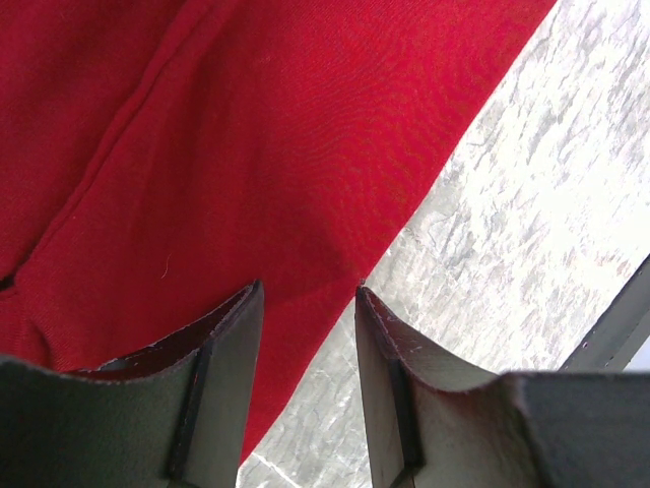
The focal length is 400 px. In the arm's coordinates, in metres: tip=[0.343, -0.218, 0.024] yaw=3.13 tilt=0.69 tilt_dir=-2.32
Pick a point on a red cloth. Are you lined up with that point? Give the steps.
Red cloth: at (197, 147)
Spot straight below the gripper: (294, 281)
Gap right in the picture ≈ -0.032 m
Gap up in the picture ≈ 0.054 m
Picture right, in the arm's axes = (cos(yaw), sin(yaw)) = (cos(3.13), sin(3.13)) = (-1.000, 0.012)
Picture up, in the arm's axes = (-sin(yaw), cos(yaw)) = (-0.012, -1.000)
Move = gap right * picture right + gap up * picture up = -0.032 * (-1.000, 0.012) + 0.054 * (-0.012, -1.000) = (0.031, -0.054) m
New position = tip + move = (0.343, -0.218) + (0.031, -0.054) = (0.374, -0.272) m
Length of the move = sqrt(0.031^2 + (-0.054)^2) = 0.062 m
Lined up (within 0.02 m)? 0.062 >= 0.02, so no
